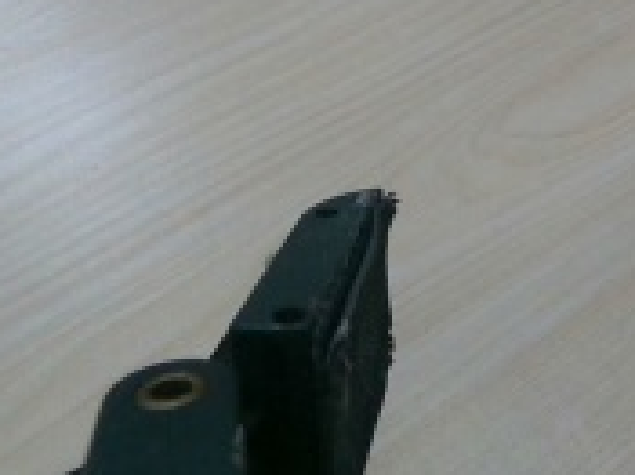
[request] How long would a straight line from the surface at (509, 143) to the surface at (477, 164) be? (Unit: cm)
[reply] About 1.5 centimetres.
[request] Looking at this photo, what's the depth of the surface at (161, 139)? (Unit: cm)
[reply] About 29.2 centimetres.
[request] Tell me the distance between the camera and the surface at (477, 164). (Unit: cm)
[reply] About 26.0 centimetres.
